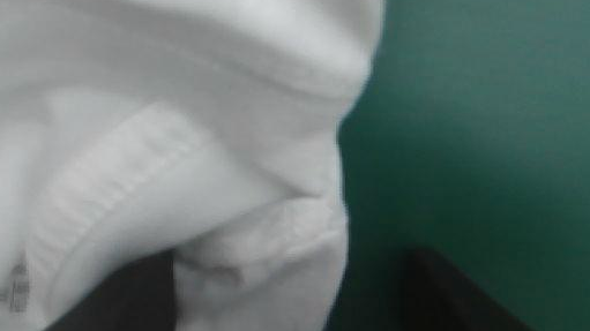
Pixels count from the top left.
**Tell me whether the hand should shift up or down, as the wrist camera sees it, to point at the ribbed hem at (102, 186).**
up

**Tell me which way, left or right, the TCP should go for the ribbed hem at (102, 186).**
left

